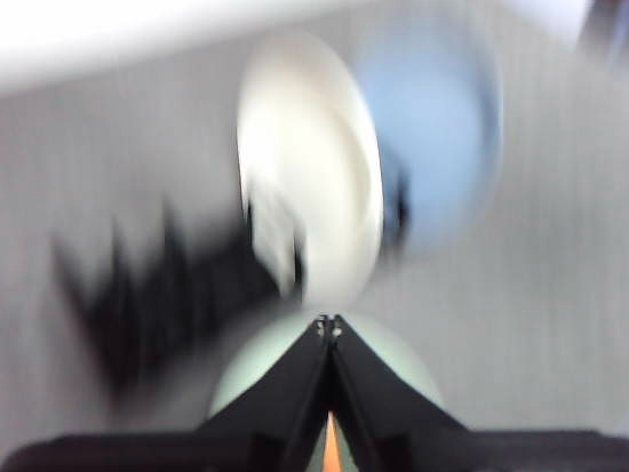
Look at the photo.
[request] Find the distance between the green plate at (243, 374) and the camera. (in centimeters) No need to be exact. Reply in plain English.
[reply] Seen from the camera, the green plate at (243, 374) lies at a depth of 47 centimeters.
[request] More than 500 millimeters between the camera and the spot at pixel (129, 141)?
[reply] Yes.
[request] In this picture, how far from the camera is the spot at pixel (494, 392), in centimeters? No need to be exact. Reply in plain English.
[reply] The spot at pixel (494, 392) appears at a camera distance of 49 centimeters.
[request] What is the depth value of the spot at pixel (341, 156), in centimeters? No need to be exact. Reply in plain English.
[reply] The depth of the spot at pixel (341, 156) is 47 centimeters.
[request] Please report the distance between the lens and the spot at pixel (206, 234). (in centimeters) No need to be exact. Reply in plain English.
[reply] From where the picture was taken, the spot at pixel (206, 234) is about 57 centimeters away.
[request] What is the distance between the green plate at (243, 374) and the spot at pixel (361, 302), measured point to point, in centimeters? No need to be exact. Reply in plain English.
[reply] Straight-line distance, the green plate at (243, 374) to the spot at pixel (361, 302): 14 centimeters.
